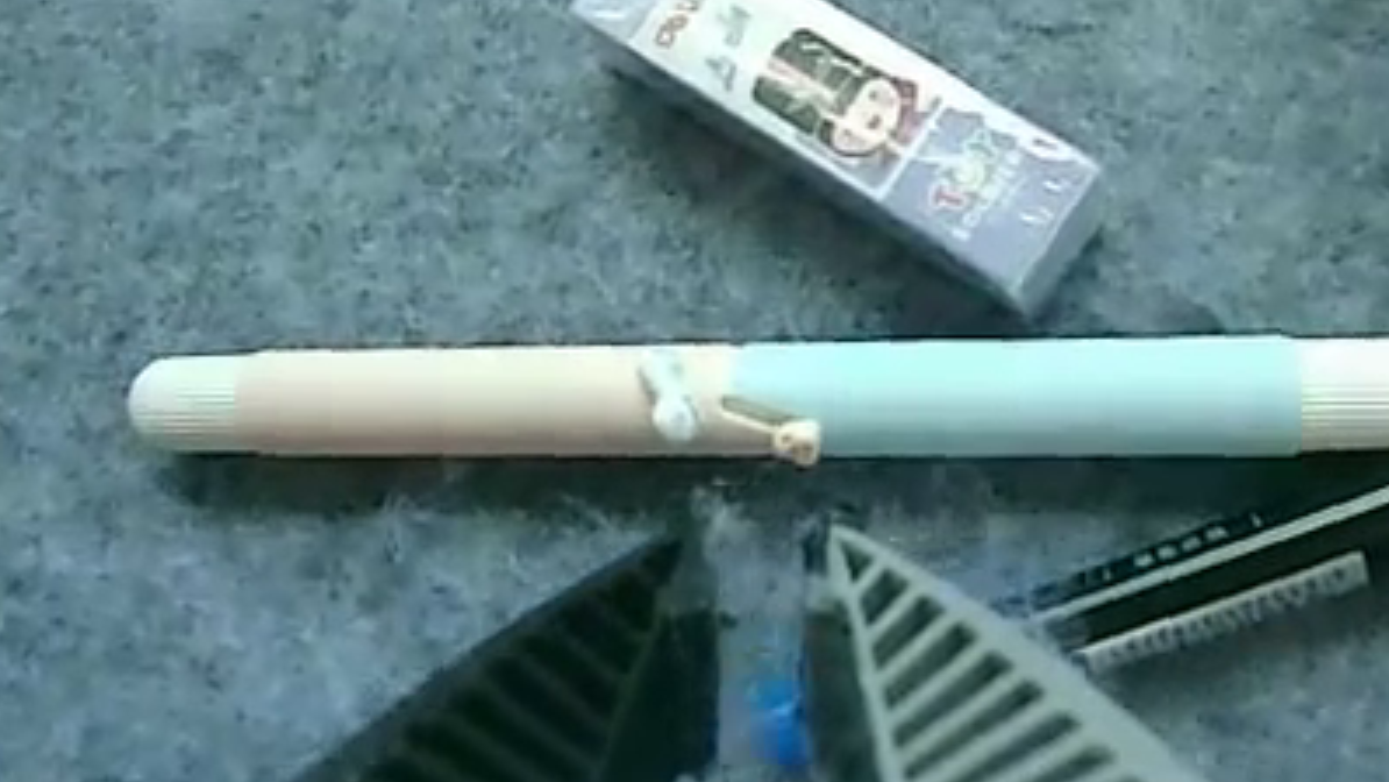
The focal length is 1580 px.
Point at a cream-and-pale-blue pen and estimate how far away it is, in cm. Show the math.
Location: (1177, 396)
Edge pixels: (791, 345), (793, 464)
Size in pixels = sqrt((793 - 791)^2 + (464 - 345)^2) = 119 px
Physical size ≈ 1.3 cm
Depth = focal length * physical size / size in pixels = 1580 * 1.3 / 119 = 17.3 cm
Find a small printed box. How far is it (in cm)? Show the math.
Location: (734, 40)
Edge pixels: (802, 166), (883, 36)
Size in pixels = sqrt((883 - 802)^2 + (166 - 36)^2) = 153 px
Physical size ≈ 1.7 cm
Depth = focal length * physical size / size in pixels = 1580 * 1.7 / 153 = 17.6 cm
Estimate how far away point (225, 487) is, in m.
0.20
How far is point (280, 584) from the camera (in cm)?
19.1
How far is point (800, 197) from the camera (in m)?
0.19
